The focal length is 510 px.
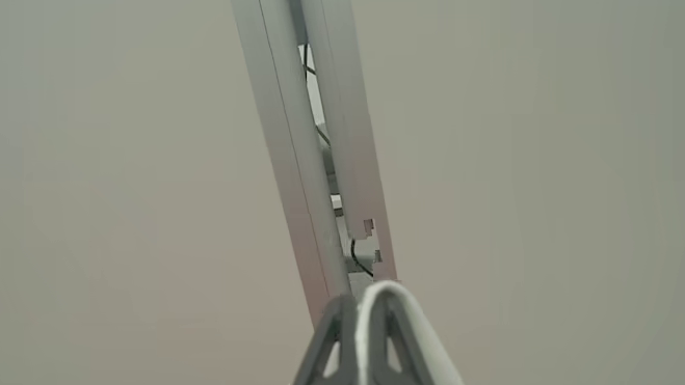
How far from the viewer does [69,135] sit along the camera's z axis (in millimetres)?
387

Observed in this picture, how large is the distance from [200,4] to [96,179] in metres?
0.15

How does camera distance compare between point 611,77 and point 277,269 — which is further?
point 277,269

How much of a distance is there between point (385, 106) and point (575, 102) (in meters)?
0.12

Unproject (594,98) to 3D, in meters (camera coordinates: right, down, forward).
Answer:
(0.163, -0.061, 0.334)

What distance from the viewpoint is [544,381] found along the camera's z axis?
0.39m

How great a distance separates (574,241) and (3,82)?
42.7 cm

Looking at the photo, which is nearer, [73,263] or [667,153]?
[667,153]

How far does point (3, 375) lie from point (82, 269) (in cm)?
13.3

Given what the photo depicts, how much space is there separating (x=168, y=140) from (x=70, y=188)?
9.0 cm

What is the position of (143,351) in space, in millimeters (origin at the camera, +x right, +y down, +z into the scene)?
(-163, 131, 419)

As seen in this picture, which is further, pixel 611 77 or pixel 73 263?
pixel 73 263

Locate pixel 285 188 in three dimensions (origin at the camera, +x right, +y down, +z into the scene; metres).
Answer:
(-0.043, -0.003, 0.381)

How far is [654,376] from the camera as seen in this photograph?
0.37 meters

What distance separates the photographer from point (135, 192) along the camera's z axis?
391 millimetres

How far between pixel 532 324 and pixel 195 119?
28.9 centimetres

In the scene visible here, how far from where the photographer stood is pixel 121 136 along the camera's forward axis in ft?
1.26

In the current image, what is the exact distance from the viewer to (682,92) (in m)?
0.32

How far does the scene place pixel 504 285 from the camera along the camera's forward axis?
0.37m

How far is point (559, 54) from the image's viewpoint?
1.088ft

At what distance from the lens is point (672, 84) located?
32.4 cm
